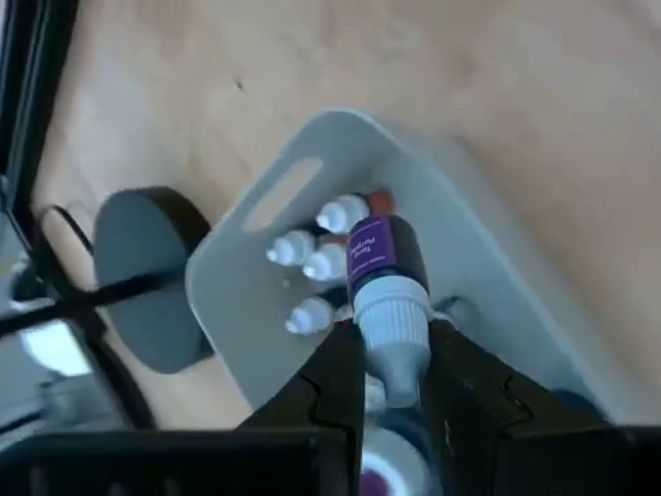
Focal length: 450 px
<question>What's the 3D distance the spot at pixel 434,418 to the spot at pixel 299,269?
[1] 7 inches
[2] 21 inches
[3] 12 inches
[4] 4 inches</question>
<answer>[1]</answer>
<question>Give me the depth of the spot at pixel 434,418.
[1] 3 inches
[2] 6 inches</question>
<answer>[1]</answer>
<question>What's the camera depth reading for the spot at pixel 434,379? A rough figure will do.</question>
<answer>3 inches</answer>
